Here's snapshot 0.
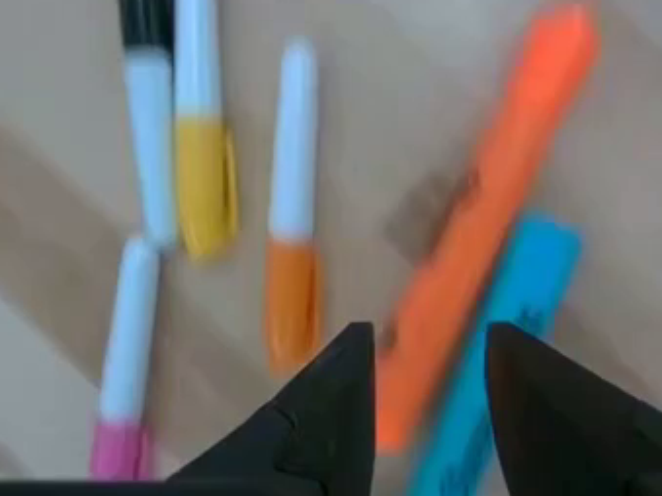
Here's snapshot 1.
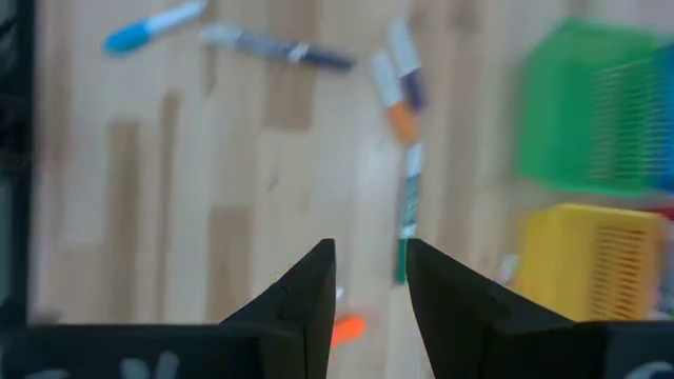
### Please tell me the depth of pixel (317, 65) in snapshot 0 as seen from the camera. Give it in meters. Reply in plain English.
About 0.172 m.

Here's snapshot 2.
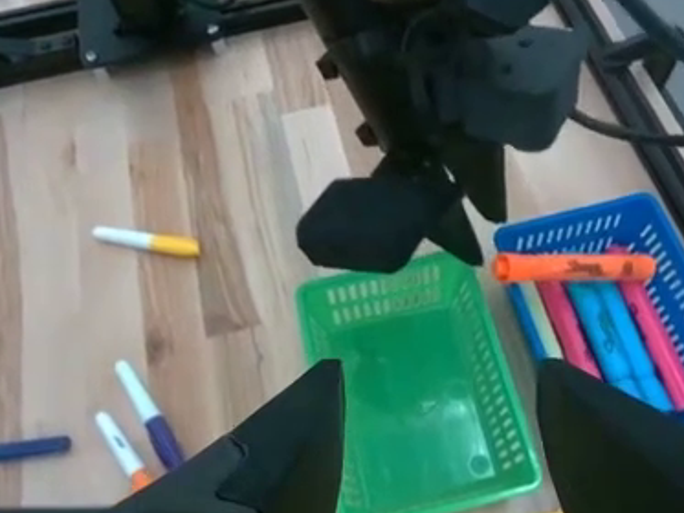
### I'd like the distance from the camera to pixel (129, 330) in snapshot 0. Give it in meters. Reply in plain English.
0.180 m, roughly.

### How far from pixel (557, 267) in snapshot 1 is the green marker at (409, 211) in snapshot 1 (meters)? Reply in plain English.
Roughly 0.187 m.

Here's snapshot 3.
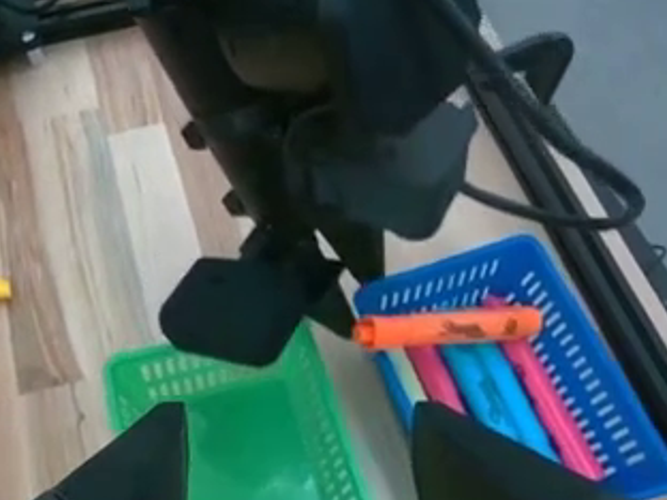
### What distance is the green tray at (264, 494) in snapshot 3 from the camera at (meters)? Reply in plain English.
Estimated at 0.381 m.

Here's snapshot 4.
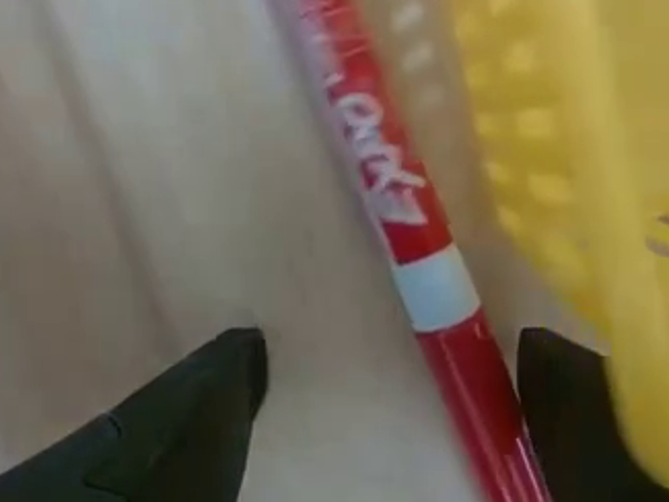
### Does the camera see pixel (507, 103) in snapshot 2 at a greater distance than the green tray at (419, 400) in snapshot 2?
no

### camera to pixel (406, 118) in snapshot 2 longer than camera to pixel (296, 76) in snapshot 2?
no

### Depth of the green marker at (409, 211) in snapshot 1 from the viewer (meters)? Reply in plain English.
I'd estimate 0.334 m.

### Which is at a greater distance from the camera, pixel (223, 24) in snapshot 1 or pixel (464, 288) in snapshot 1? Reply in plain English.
Pixel (223, 24) in snapshot 1 sits farther back.

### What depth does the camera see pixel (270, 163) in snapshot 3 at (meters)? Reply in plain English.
Maybe 0.299 m.

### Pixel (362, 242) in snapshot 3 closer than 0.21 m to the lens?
no

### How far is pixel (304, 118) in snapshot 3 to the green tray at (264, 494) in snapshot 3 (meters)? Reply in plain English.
Looks like 0.215 m.

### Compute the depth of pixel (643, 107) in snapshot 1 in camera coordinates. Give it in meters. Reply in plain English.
I'd estimate 0.328 m.

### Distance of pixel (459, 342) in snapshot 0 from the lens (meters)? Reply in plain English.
Maybe 0.168 m.

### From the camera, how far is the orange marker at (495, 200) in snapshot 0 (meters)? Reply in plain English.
0.155 m.

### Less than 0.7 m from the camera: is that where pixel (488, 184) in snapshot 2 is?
yes

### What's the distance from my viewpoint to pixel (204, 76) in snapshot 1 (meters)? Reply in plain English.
Looks like 0.306 m.

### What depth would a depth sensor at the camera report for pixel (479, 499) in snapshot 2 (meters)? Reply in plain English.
I'd estimate 0.310 m.

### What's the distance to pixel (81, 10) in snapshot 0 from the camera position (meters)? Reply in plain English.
About 0.179 m.

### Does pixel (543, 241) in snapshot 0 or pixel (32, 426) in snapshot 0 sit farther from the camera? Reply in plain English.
Pixel (32, 426) in snapshot 0, I'd say.

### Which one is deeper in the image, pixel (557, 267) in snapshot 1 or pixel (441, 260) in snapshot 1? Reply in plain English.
Farther: pixel (557, 267) in snapshot 1

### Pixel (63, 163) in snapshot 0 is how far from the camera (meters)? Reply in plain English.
Looks like 0.185 m.

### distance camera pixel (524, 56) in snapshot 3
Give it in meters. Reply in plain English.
It's roughly 0.534 m from the lens.

